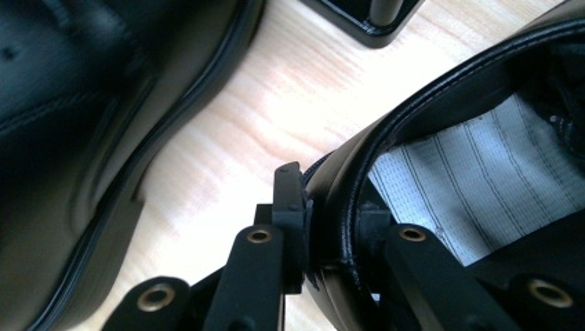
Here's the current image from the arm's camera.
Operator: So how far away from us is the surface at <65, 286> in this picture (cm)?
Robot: Approximately 14.5 cm.
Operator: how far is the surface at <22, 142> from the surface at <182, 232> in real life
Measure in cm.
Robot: Somewhere around 9.1 cm.
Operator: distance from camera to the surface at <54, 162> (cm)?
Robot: Depth: 11.0 cm.
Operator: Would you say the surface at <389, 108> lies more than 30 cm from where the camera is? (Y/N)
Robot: N.
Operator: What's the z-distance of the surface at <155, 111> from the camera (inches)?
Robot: 5.8 in.
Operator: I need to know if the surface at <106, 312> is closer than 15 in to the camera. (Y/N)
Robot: Y.
